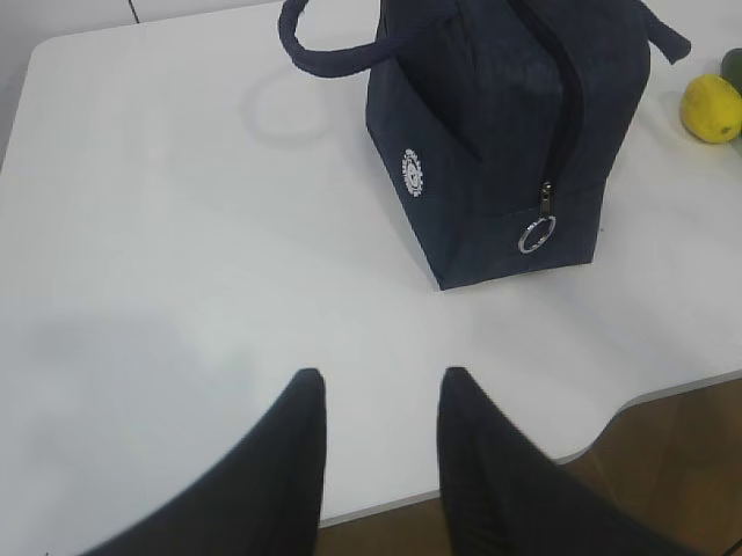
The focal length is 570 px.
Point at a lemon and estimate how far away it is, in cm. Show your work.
Pixel: (710, 107)
Endpoints: (710, 74), (710, 144)
Span in the image = 144 − 74 = 70 px
Physical span ≈ 6.5 cm
Distance from the camera = focal length × physical span ÷ span in the image = 570 × 6.5 ÷ 70 = 52.9 cm
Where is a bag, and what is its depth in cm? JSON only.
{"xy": [499, 139], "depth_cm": 31.1}
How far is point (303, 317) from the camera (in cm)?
40.7
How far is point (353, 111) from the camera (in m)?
0.551
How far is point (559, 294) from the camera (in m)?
0.414
